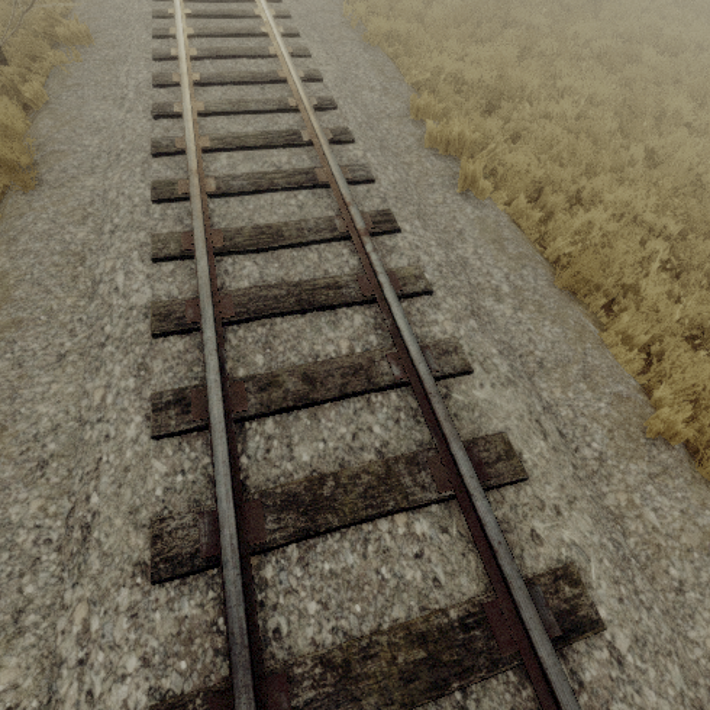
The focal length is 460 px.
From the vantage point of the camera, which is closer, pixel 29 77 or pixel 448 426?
pixel 448 426

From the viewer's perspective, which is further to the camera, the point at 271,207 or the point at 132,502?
the point at 271,207

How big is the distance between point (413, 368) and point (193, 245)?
8.38 ft

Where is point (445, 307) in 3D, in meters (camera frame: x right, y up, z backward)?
(0.87, 0.44, -4.32)

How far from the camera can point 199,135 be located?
611 centimetres

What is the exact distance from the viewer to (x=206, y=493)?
3.17 m

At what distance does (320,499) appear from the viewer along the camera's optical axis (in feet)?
10.1

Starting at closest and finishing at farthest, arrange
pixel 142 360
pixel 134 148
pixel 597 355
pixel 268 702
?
1. pixel 268 702
2. pixel 142 360
3. pixel 597 355
4. pixel 134 148

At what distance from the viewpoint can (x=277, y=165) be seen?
5850 mm

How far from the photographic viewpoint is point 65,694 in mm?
2550

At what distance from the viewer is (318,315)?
4.24 meters

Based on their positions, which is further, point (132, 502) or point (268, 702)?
point (132, 502)

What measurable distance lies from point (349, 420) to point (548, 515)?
156 cm

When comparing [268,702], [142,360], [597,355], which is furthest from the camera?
[597,355]

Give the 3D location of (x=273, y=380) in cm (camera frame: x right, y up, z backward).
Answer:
(-63, -20, -370)

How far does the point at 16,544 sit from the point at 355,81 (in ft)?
25.8

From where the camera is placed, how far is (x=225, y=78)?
23.9 ft

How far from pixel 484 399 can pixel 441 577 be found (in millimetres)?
1433

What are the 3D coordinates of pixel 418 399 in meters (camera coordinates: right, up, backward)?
(0.50, -0.35, -3.58)

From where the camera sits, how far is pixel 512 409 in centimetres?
362

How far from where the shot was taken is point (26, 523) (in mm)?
3194

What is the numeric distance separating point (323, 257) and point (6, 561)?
3.40 metres

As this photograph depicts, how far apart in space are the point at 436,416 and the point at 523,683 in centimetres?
165
